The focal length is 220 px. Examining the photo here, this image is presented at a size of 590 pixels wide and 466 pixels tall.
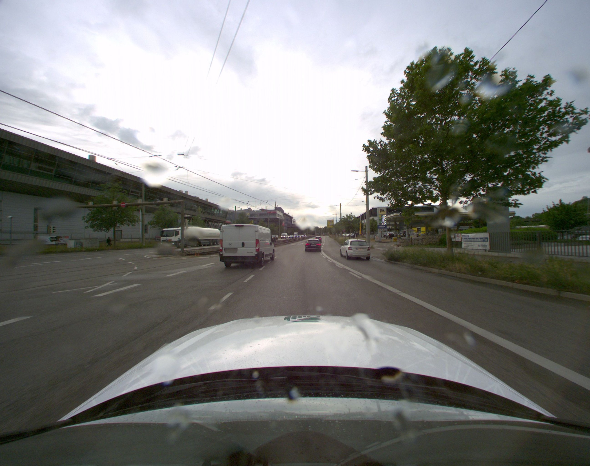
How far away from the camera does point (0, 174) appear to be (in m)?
29.9

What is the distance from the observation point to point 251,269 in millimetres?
10981

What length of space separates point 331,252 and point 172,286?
18652mm

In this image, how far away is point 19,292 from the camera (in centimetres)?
703

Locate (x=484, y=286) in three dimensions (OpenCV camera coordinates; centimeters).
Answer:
(598, 174, 712)

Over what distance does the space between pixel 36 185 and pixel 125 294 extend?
150ft

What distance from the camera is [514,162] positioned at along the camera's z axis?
8746 mm

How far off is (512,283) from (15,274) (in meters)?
21.1

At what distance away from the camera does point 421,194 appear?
12.7m

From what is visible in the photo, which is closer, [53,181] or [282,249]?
[282,249]

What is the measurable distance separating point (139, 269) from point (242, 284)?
27.5 feet

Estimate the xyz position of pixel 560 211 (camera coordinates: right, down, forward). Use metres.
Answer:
(52.61, -4.01, 44.40)

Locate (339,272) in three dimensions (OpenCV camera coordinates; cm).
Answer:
(184, 180, 993)

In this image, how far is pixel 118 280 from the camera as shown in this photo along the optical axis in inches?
347

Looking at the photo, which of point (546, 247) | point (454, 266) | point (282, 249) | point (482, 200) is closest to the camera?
point (482, 200)

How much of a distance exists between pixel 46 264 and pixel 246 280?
16813 mm

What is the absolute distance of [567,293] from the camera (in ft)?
18.4

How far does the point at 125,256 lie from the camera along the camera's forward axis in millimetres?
20494

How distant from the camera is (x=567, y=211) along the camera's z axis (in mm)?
43294

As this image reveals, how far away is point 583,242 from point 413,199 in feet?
24.6

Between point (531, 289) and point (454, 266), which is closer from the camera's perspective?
point (531, 289)

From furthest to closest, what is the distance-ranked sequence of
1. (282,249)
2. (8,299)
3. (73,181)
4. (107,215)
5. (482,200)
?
(73,181) > (107,215) > (282,249) > (482,200) > (8,299)

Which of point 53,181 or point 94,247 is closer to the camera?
point 94,247
